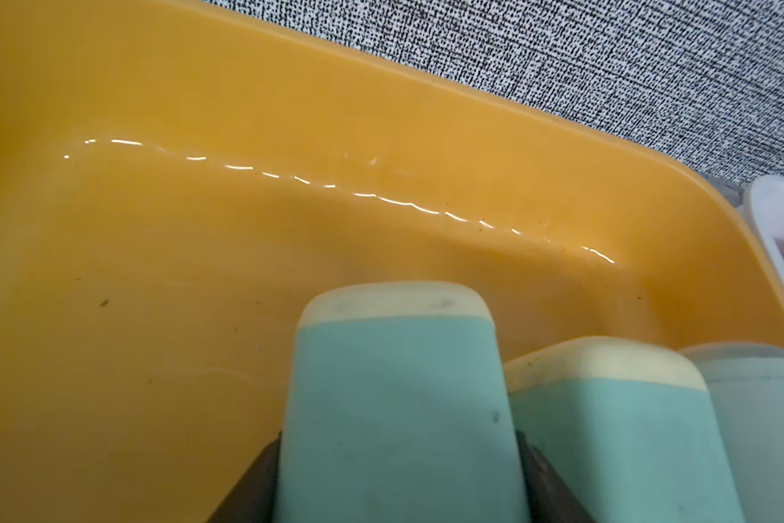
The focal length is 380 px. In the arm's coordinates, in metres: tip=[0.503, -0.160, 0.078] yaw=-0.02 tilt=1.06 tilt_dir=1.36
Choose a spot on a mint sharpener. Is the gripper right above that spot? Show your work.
Mint sharpener: at (393, 373)
Where the gripper would land: (396, 463)
Gap right in the image ≈ -0.009 m
Gap up in the image ≈ 0.014 m
Image right, in the arm's axes = (cos(yaw), sin(yaw)) = (cos(-0.02), sin(-0.02)) = (1.000, -0.020)
Image up, in the arm's axes = (-sin(yaw), cos(yaw)) = (0.020, 1.000)
Move = gap right * image right + gap up * image up = -0.009 * (1.000, -0.020) + 0.014 * (0.020, 1.000) = (-0.009, 0.014) m
Goal = tip + move = (0.503, -0.160) + (-0.009, 0.014) = (0.494, -0.146) m
Length of the move = sqrt((-0.009)^2 + 0.014^2) = 0.017 m
Lined up (within 0.02 m)? 0.017 < 0.02, so yes
